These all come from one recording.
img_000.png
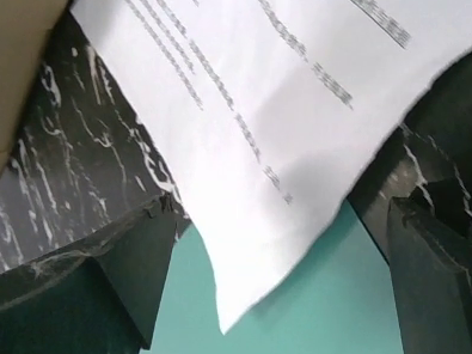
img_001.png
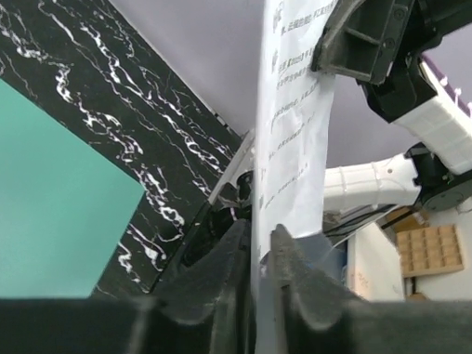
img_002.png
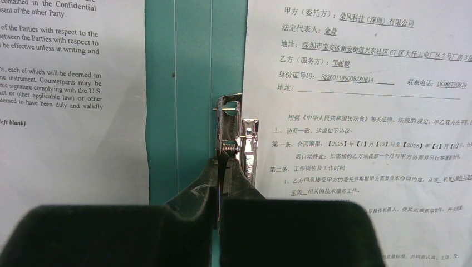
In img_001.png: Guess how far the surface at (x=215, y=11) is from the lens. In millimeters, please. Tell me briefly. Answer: Maybe 758 millimeters.
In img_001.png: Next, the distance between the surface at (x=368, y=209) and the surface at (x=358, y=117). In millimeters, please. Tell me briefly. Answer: About 220 millimeters, straight-line.
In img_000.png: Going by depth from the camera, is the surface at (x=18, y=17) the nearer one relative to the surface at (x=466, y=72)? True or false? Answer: False
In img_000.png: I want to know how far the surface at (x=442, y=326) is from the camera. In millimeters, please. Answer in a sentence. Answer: The depth is 90 millimeters.
